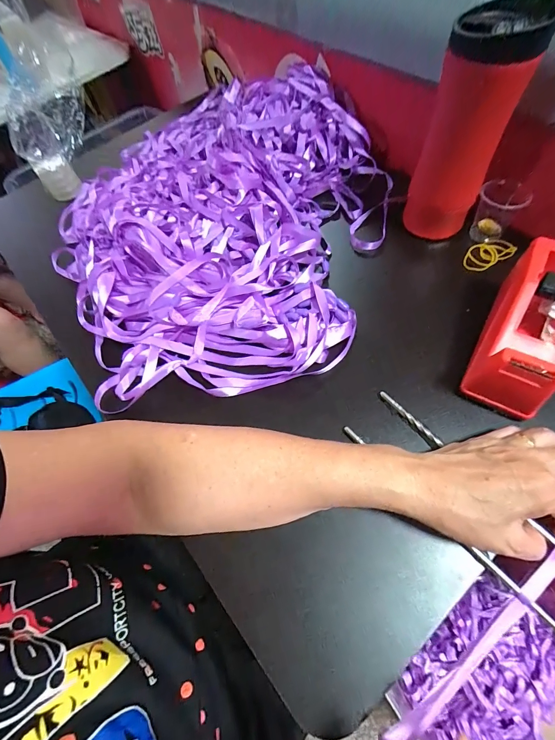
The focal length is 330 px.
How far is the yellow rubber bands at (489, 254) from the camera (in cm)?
38.8
